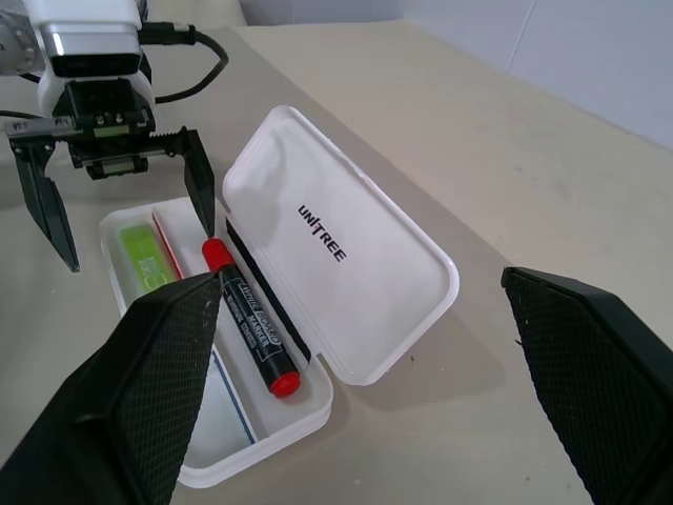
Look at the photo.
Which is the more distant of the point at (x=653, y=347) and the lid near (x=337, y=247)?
My answer is the lid near (x=337, y=247).

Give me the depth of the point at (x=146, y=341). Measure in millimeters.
Maybe 65 millimeters.

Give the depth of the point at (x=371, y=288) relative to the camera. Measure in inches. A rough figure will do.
I'd say 9 inches.

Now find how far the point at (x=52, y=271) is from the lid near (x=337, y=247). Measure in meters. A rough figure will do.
roughly 0.20 meters

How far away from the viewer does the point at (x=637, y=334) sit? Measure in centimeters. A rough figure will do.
I'd estimate 6 centimeters.

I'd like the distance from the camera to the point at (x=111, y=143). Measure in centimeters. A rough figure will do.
Around 26 centimeters.

